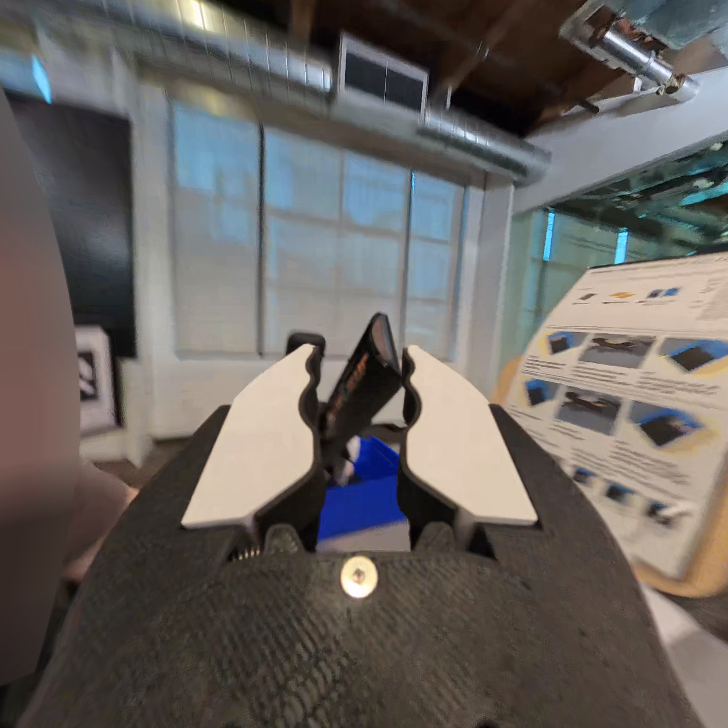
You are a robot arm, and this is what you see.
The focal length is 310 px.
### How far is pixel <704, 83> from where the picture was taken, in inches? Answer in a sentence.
Pixel <704, 83> lies at roughly 76.9 in from the camera.

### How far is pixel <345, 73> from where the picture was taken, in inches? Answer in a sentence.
Pixel <345, 73> lies at roughly 80.1 in from the camera.

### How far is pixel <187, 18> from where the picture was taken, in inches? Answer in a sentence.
Pixel <187, 18> lies at roughly 70.0 in from the camera.

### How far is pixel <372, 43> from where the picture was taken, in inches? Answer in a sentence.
Pixel <372, 43> lies at roughly 100.5 in from the camera.

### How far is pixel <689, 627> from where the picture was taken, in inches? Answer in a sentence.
Pixel <689, 627> lies at roughly 16.0 in from the camera.

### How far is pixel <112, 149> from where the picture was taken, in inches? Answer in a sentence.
Pixel <112, 149> lies at roughly 46.5 in from the camera.

